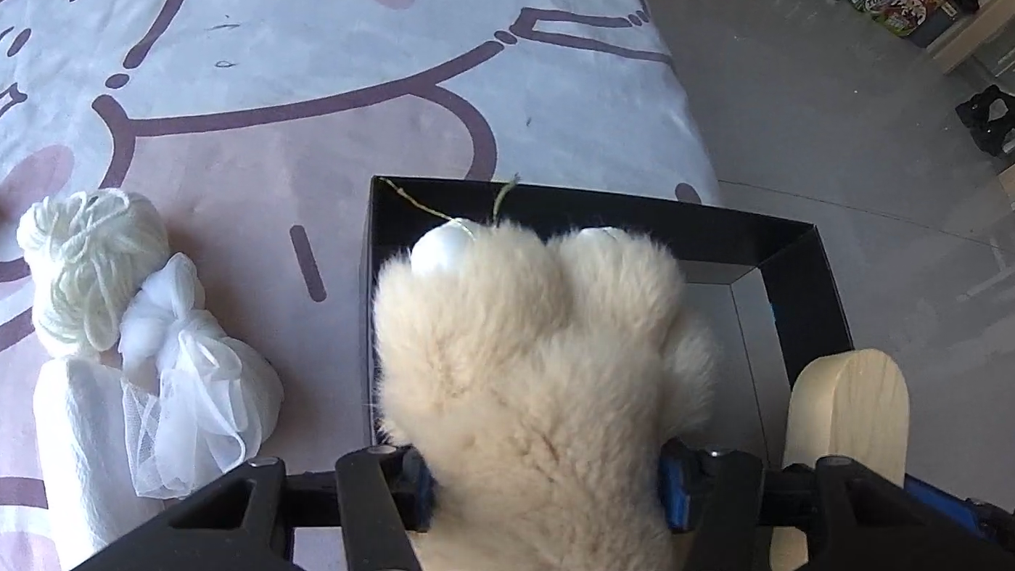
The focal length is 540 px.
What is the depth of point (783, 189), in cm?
65.7
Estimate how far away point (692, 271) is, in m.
0.260
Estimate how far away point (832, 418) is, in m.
0.154
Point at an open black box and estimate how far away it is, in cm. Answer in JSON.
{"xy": [791, 236], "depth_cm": 23.9}
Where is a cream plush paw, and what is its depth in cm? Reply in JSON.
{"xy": [530, 352], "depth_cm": 11.0}
